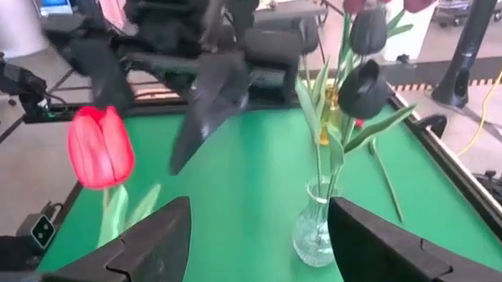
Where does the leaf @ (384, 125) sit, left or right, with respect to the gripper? Right.
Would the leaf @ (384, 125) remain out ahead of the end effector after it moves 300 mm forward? No.
